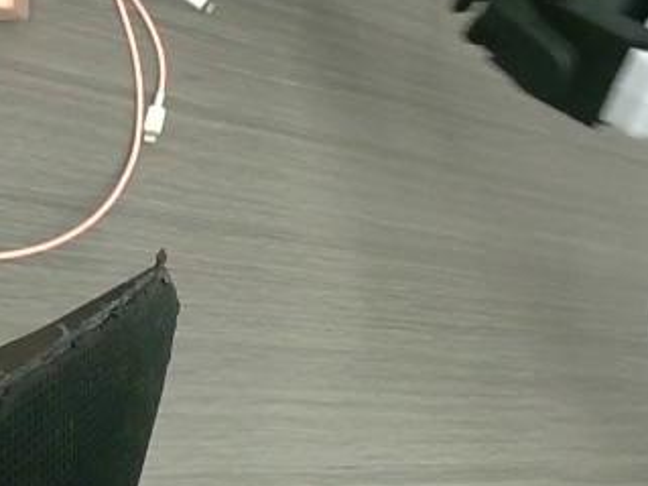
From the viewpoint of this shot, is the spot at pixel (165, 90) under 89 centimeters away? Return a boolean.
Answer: true
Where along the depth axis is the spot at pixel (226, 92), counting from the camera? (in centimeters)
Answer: ~46.1 centimeters
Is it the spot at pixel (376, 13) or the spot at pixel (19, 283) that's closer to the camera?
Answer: the spot at pixel (19, 283)
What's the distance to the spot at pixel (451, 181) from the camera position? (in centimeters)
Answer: ~52.5 centimeters
